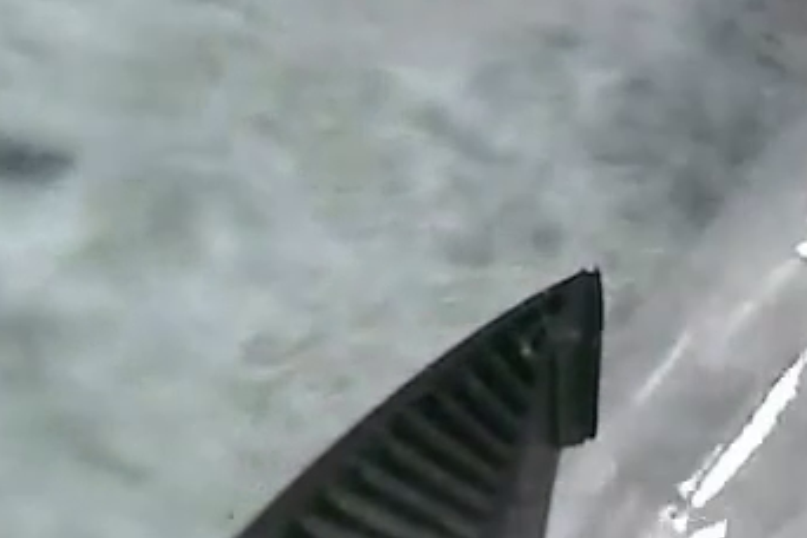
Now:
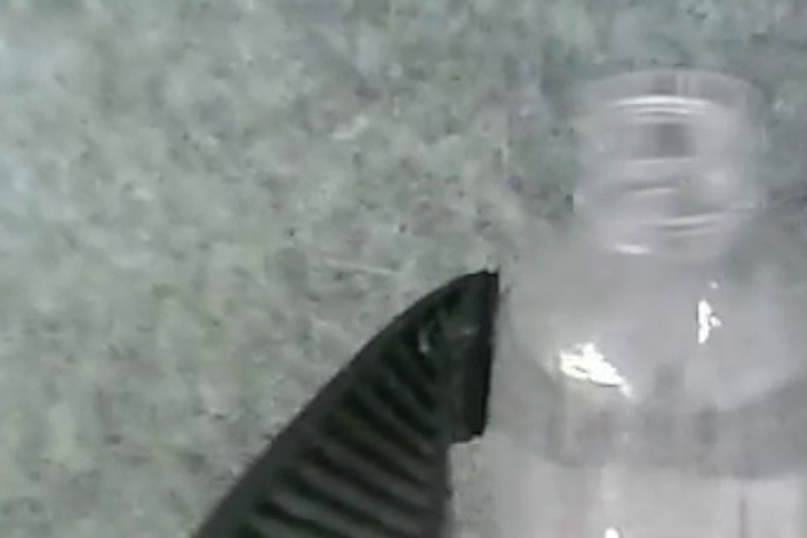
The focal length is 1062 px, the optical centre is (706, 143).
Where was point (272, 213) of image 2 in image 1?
out of view
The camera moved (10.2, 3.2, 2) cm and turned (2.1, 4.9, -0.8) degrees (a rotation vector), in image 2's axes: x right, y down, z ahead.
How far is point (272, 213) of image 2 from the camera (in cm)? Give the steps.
Match in image 1: out of view, so can't triangulate
Depth by eye: about 13.2 cm
